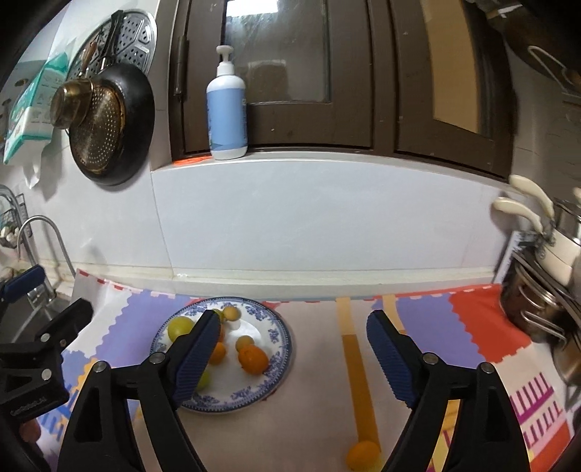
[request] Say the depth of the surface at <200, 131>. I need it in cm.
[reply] Its depth is about 33.0 centimeters.
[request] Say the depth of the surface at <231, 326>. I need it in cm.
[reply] Its depth is about 34.2 centimeters.
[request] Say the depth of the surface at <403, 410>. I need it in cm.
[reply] Its depth is about 20.3 centimeters.
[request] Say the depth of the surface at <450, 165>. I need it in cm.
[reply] Its depth is about 33.9 centimeters.
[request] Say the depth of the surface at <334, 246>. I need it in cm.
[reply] Its depth is about 35.9 centimeters.
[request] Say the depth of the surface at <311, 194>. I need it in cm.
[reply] Its depth is about 31.8 centimeters.
